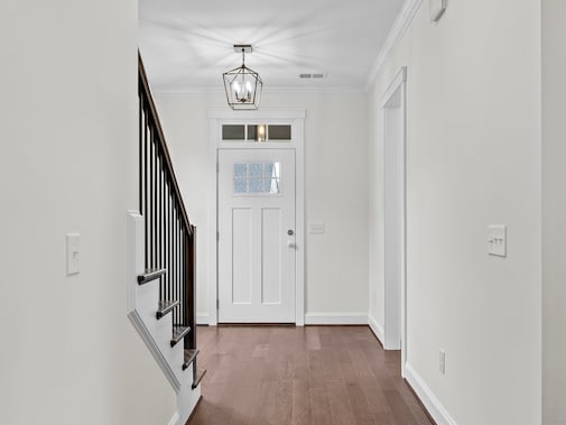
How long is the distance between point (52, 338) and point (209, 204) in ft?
15.5

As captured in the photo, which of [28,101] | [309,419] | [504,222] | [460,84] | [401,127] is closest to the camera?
[28,101]

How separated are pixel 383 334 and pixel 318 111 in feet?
8.58

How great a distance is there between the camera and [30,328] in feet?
4.42

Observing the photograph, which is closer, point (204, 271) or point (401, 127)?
point (401, 127)

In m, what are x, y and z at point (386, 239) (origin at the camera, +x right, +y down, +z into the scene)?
(0.96, 0.25, 5.05)

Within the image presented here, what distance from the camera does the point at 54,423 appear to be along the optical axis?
148 cm

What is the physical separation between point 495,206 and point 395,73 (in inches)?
98.3

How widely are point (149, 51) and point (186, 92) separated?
1370 millimetres

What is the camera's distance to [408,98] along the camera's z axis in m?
3.99

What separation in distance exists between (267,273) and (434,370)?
123 inches

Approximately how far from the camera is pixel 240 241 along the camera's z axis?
20.2ft

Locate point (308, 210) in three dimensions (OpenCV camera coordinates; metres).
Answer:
(0.29, -0.03, 6.15)

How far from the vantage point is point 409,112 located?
395 cm

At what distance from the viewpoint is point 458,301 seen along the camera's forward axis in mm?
2747

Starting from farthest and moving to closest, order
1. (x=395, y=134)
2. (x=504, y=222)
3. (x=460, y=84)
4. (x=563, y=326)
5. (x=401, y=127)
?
(x=395, y=134) > (x=401, y=127) > (x=460, y=84) > (x=504, y=222) > (x=563, y=326)

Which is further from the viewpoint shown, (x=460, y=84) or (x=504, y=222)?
(x=460, y=84)

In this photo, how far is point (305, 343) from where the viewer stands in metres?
5.23

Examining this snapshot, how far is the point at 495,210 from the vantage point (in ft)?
7.34

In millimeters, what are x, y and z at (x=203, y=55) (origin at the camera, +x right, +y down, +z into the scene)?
(-723, -1427, 4978)

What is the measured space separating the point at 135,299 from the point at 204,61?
136 inches

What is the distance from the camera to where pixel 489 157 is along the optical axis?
2320 mm
